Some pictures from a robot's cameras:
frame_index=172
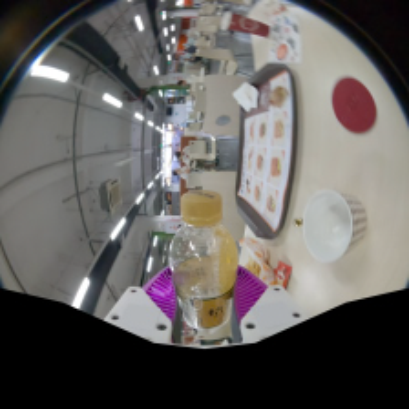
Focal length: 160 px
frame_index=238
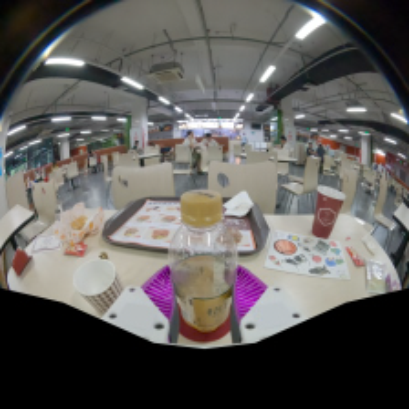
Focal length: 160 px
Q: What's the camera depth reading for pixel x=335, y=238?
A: ~32 cm
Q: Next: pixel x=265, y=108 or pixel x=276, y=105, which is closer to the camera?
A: Pixel x=276, y=105
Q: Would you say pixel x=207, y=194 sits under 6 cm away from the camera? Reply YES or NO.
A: NO
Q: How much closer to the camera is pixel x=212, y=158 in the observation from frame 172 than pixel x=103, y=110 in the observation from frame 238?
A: 247 cm
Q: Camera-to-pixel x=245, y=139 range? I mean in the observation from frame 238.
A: ~714 cm
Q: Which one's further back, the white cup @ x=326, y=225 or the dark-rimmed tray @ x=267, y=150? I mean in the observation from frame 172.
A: The dark-rimmed tray
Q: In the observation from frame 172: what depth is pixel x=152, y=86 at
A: ~497 cm
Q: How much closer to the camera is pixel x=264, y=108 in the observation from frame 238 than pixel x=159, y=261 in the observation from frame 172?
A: 171 cm
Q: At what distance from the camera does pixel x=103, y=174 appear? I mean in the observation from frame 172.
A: ~407 cm
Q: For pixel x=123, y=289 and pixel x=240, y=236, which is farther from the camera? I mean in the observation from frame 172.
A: Pixel x=123, y=289
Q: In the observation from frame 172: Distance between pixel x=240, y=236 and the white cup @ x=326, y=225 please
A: ~66 cm
